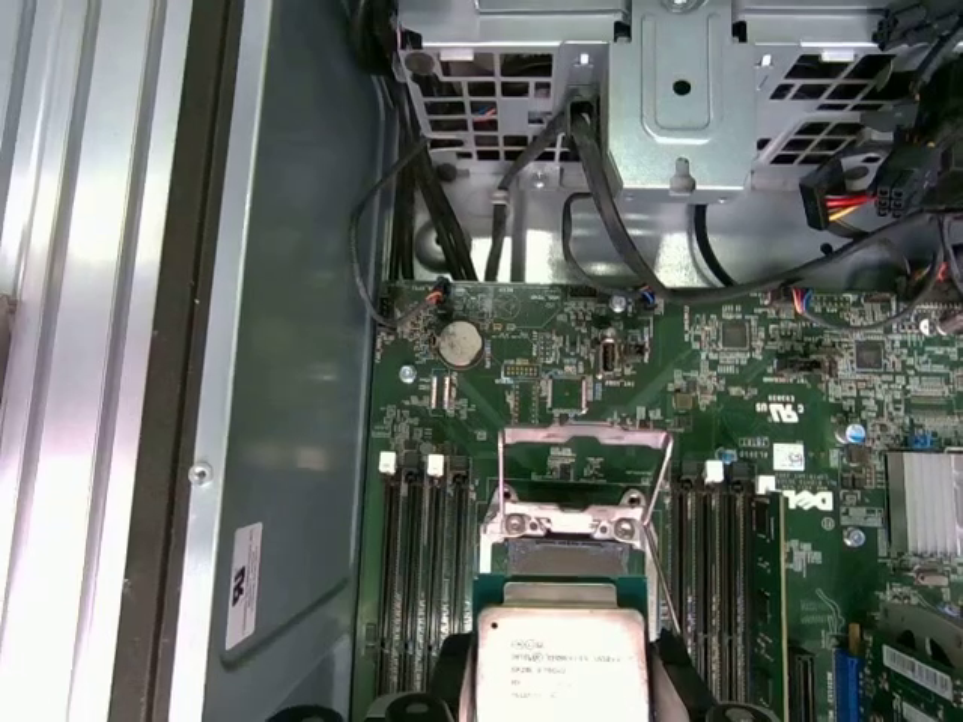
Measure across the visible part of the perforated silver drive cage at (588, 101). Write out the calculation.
True size ~ 17.0 cm
Opposite edges: (414, 101), (893, 101)
Apparent size = 893 - 414 = 479 px
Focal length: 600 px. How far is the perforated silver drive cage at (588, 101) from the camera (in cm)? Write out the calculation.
Distance = focal length * true size / apparent size = 600 * 17.0 / 479 = 21.3 cm
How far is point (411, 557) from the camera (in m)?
0.26
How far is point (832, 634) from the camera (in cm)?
25.5
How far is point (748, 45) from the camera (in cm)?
18.7
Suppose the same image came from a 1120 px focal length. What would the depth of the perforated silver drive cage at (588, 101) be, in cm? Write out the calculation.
Distance = focal length * true size / apparent size = 1120 * 17.0 / 479 = 39.7 cm
